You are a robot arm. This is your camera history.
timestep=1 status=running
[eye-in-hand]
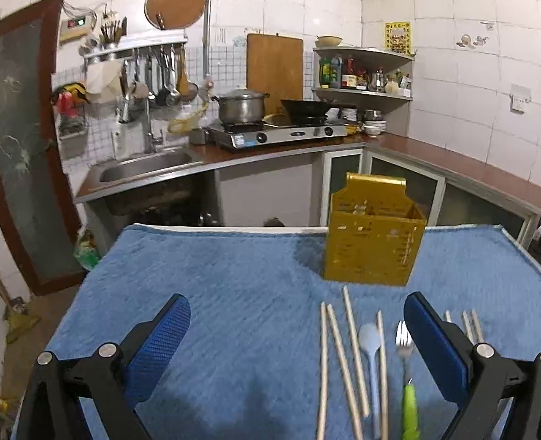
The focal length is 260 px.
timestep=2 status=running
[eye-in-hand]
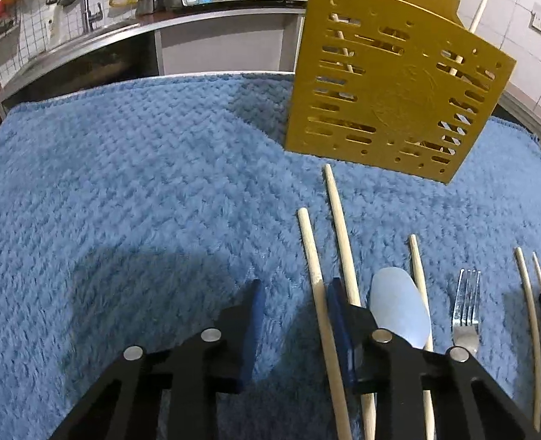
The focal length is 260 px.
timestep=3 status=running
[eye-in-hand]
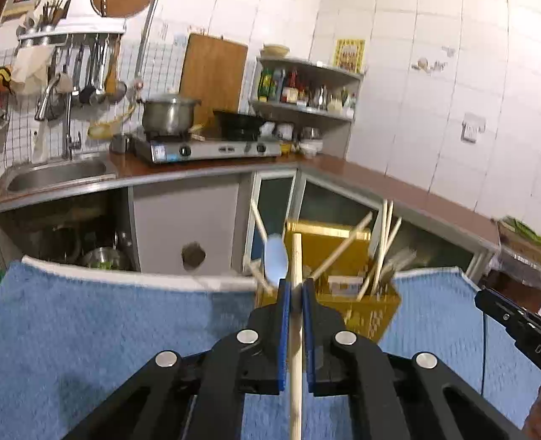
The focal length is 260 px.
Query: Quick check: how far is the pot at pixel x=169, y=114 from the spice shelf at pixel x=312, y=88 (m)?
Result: 1.074 metres
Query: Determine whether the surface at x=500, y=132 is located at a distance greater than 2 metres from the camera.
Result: Nope
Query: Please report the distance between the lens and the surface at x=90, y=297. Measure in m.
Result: 0.320 metres
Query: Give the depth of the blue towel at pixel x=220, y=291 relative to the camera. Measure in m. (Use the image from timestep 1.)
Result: 0.406 metres
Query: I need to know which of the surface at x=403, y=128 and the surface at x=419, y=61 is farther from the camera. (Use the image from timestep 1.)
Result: The surface at x=403, y=128
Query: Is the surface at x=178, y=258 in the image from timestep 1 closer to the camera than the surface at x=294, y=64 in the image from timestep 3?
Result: Yep
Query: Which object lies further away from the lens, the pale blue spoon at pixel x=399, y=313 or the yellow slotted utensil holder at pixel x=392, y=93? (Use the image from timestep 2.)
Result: The yellow slotted utensil holder
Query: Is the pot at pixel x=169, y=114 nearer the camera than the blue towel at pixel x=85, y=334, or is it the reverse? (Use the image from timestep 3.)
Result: The blue towel
